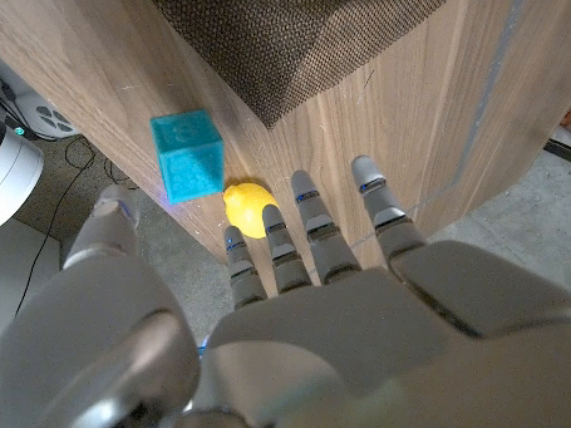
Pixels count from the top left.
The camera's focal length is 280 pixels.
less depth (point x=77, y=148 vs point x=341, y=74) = Point x=341, y=74
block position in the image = x=186, y=155
